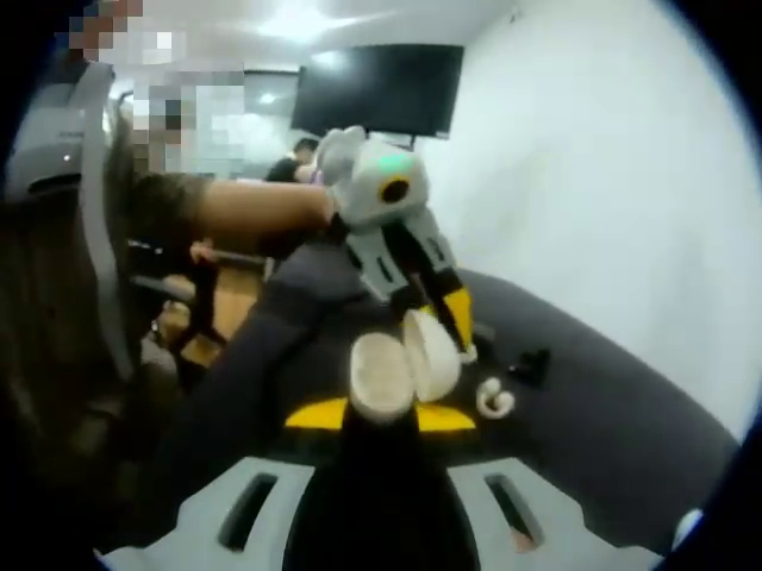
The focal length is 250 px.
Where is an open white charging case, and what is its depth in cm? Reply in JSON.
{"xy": [399, 357], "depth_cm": 12.6}
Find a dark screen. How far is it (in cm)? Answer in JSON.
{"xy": [375, 89], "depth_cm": 63.9}
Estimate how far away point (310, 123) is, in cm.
77.2
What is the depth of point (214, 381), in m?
0.114
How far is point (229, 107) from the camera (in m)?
1.973
